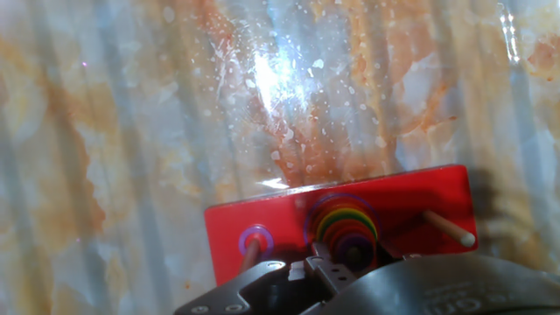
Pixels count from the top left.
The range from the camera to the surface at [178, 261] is twenty-eight centimetres.
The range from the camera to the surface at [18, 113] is twenty-eight centimetres.
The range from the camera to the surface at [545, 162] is twenty-seven centimetres.
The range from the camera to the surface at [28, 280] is twenty-nine centimetres.
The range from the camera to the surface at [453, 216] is twenty-seven centimetres.
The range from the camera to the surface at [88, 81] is twenty-eight centimetres.
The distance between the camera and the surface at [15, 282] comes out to twenty-nine centimetres.
